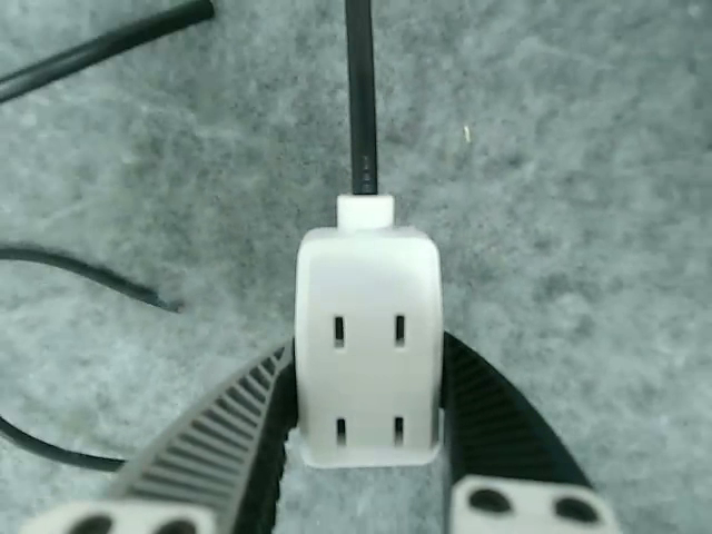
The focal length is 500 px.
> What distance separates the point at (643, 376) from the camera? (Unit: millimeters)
157 millimeters.
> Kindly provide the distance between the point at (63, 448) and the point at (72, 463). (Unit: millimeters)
6 millimeters.
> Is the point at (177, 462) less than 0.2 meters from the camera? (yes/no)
Yes.
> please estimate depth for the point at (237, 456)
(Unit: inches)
3.4 inches.
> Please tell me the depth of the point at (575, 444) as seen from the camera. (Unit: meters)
0.169 meters.
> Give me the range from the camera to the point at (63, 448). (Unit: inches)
7.0 inches.
